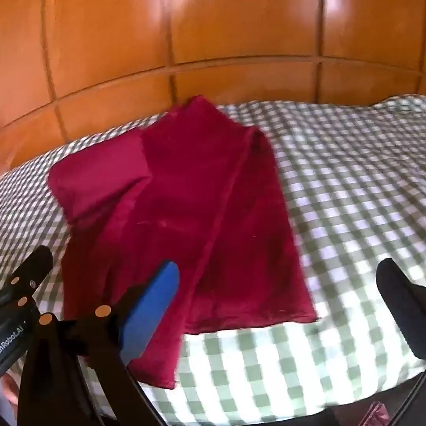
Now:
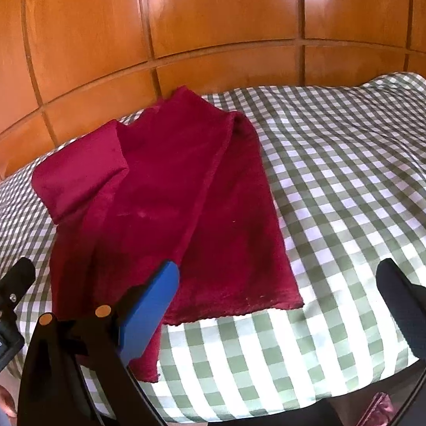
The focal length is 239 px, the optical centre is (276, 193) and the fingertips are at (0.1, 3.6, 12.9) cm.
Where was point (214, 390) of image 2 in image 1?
[229, 397]
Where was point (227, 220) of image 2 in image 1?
[247, 234]
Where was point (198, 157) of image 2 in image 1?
[218, 170]
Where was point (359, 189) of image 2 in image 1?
[371, 211]
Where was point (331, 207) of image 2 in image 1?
[345, 228]
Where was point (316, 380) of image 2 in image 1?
[326, 389]
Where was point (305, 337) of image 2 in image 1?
[318, 349]
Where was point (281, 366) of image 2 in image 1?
[294, 375]
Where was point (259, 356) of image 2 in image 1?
[276, 366]
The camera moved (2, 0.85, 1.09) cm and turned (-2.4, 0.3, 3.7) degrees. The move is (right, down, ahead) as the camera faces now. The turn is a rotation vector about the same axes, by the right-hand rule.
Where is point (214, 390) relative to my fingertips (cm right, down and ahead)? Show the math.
In image 1: (229, 397)
Lens distortion: too large to triangulate
Depth by eye ≈ 13.6 cm
Right of the camera ≈ -4.9 cm
Down from the camera ≈ 15.6 cm
From the fingertips = (right, down, depth) − fingertips = (-4.9, 15.6, 13.6) − (0.1, 3.6, 12.9) = (-5.0, 12.0, 0.7) cm
If I closed now, would that point be between the fingertips? no
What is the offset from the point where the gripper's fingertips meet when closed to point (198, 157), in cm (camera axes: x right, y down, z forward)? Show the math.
In image 1: (218, 170)
Lens distortion: small
Corrected for the turn = (218, 170) rotated by (2.4, -0.3, -3.7) degrees = (215, 164)
Parallax in x = 215 − 198 = 17 px
Pixels from centre = 215 − 276 = -61 px
Depth = (focal length × move right − pixels from centre × move ahead) / parallax = (239 × 2 − (-61) × 1.09) / 17 = (478 − (-66.49)) / 17 = 544.49 / 17 = 32.0 cm
Right of the camera ≈ -10.9 cm
Down from the camera ≈ -5.1 cm
From the fingertips = (right, down, depth) − fingertips = (-10.9, -5.1, 32.0) − (0.1, 3.6, 12.9) = (-11.0, -8.7, 19.1) cm
If I closed now, would that point be between the fingertips? no
